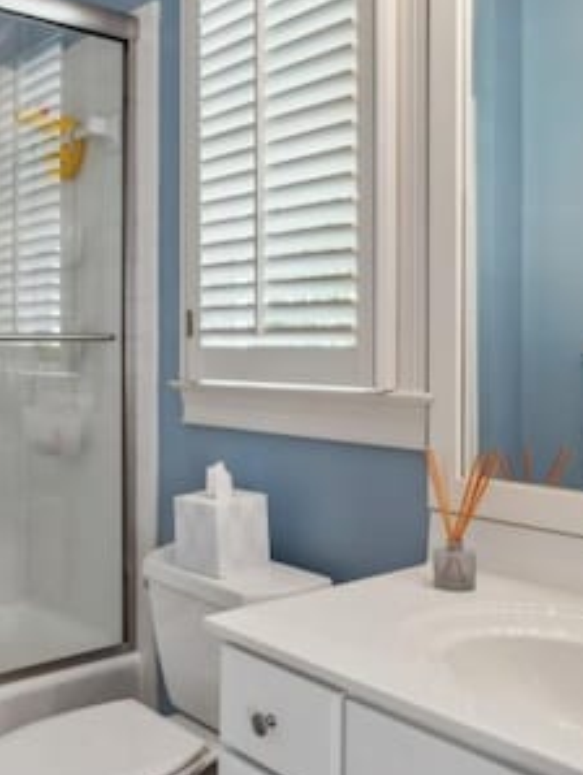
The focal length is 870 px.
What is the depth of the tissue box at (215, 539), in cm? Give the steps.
Edges: (174, 533), (268, 533)
Real span ≈ 19.3 cm
Apparent span = 268 - 174 = 94 px
Distance from the camera = focal length × real span / apparent span = 870 × 19.3 / 94 = 178.6 cm
